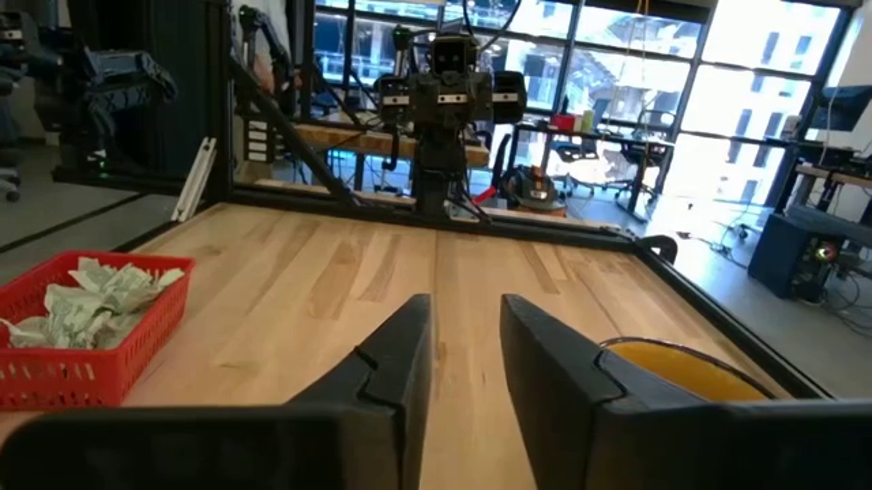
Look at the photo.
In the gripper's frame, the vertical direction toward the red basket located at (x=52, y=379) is down.
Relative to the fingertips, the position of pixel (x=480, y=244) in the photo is higher.
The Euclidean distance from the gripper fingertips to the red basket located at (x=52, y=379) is 12 inches.
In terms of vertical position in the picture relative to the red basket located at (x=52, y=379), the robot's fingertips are further up.
